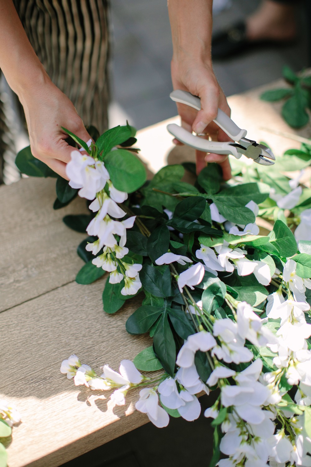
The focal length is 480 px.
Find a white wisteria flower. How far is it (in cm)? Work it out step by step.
Location: (123, 375)
Opposite edges: (101, 375), (144, 376)
Span in the image = √((144 - 101)² + (376 - 375)²) = 43 px
Physical span ≈ 4.2 cm
Distance from the camera = focal length · physical span / span in the image = 480 · 4.2 / 43 = 46.9 cm
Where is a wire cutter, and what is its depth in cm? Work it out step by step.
Location: (227, 127)
Opposite edges: (170, 97), (273, 162)
Span in the image = √((273 - 170)² + (162 - 97)²) = 122 px
Physical span ≈ 13.6 cm
Distance from the camera = focal length · physical span / span in the image = 480 · 13.6 / 122 = 53.5 cm
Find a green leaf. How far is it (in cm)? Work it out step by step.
Location: (165, 345)
Opposite edges: (163, 313), (171, 376)
Span in the image = √((171 - 163)² + (376 - 313)²) = 64 px
Physical span ≈ 6.2 cm
Distance from the camera = focal length · physical span / span in the image = 480 · 6.2 / 64 = 46.5 cm
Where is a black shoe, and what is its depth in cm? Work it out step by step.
Location: (239, 42)
Opposite edges: (211, 43), (295, 40)
Span in the image = √((295 - 211)² + (43 - 40)²) = 84 px
Physical span ≈ 24.0 cm
Distance from the camera = focal length · physical span / span in the image = 480 · 24.0 / 84 = 137.1 cm
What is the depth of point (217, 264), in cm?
49.2
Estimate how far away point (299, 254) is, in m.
0.49
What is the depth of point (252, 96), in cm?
76.7
